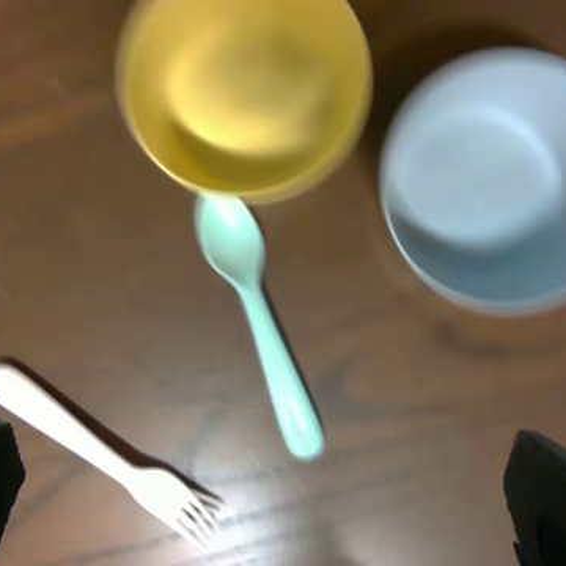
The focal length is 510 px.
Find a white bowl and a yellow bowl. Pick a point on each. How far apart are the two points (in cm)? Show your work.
White bowl: pixel (513, 194), depth ≈ 28.3 cm
Yellow bowl: pixel (244, 80), depth ≈ 28.7 cm
Offset across the image ≈ 16.3 cm
Depth offset = 28.7 − 28.3 = 0.4 cm
Distance = √(offset across the image² + depth offset²) = √(16.3² + 0.4²) = 16.3 cm
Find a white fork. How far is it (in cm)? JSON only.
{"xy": [176, 503], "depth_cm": 29.8}
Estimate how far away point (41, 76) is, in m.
0.29
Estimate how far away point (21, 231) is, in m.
0.30
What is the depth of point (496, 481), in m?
0.29
